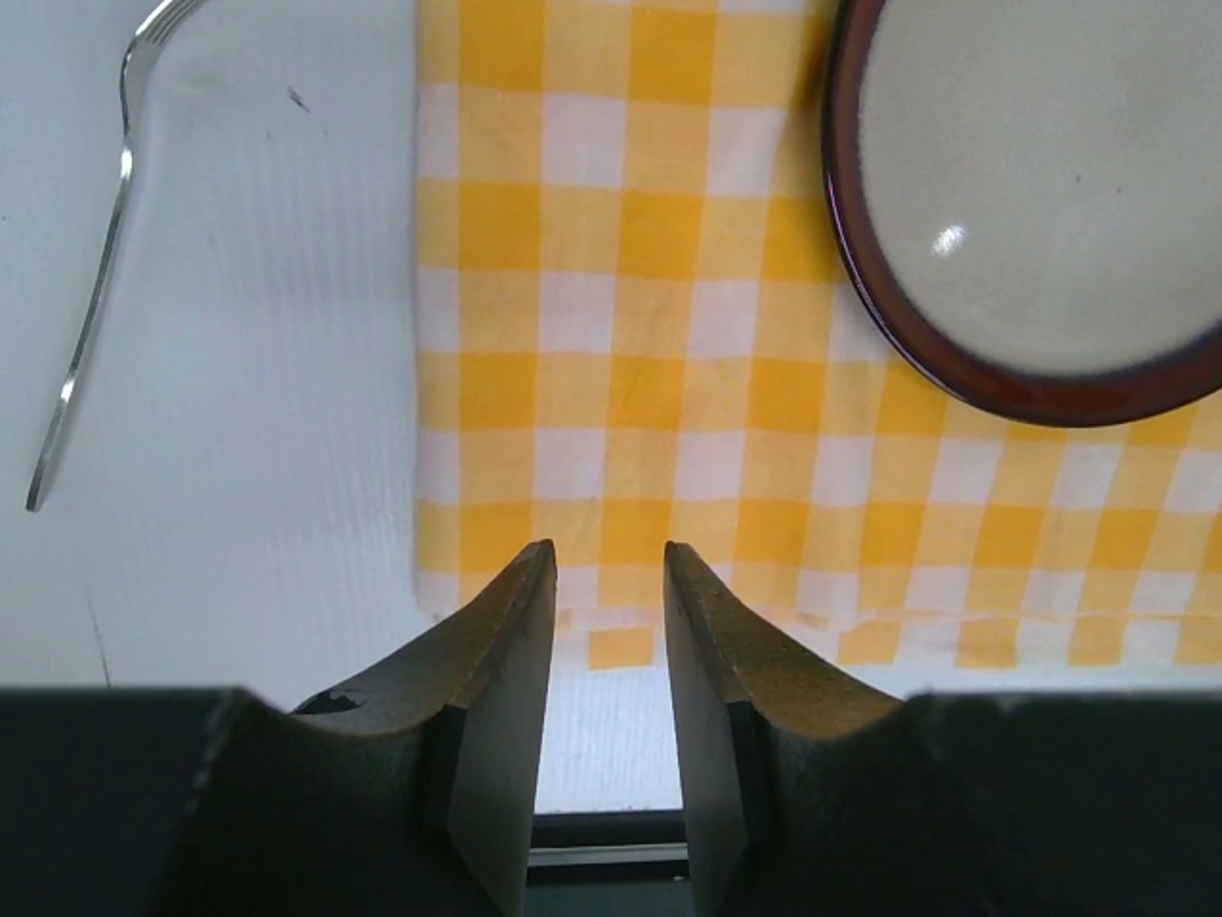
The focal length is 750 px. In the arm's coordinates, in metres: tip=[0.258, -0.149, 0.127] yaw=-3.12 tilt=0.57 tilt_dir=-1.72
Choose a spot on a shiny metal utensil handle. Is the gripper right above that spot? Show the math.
Shiny metal utensil handle: at (52, 440)
Going straight down, the gripper lands at: (574, 419)
Gap right in the image ≈ -0.168 m
Gap up in the image ≈ -0.002 m
Image right, in the arm's axes = (cos(yaw), sin(yaw)) = (cos(-3.12), sin(-3.12)) = (-1.000, -0.022)
Image up, in the arm's axes = (-sin(yaw), cos(yaw)) = (0.022, -1.000)
Move = gap right × image right + gap up × image up = -0.168 × (-1.000, -0.022) + (-0.002) × (0.022, -1.000) = (0.168, 0.006) m
New position = tip + move = (0.258, -0.149) + (0.168, 0.006) = (0.426, -0.143) m
Distance to move = √(0.168² + 0.006²) = 0.168 m
Lined up (within 0.02 m)? 0.168 ≥ 0.02, so no
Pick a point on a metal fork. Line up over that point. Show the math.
Metal fork: at (142, 56)
Going straight down, the gripper lands at: (574, 419)
Gap right in the image ≈ -0.120 m
Gap up in the image ≈ 0.109 m
Image right, in the arm's axes = (cos(yaw), sin(yaw)) = (cos(-3.12), sin(-3.12)) = (-1.000, -0.022)
Image up, in the arm's axes = (-sin(yaw), cos(yaw)) = (0.022, -1.000)
Move = gap right × image right + gap up × image up = -0.120 × (-1.000, -0.022) + 0.109 × (0.022, -1.000) = (0.122, -0.106) m
New position = tip + move = (0.258, -0.149) + (0.122, -0.106) = (0.380, -0.255) m
Distance to move = √(0.122² + (-0.106)²) = 0.162 m
Lined up to begin with (within 0.02 m)? 0.162 ≥ 0.02, so no
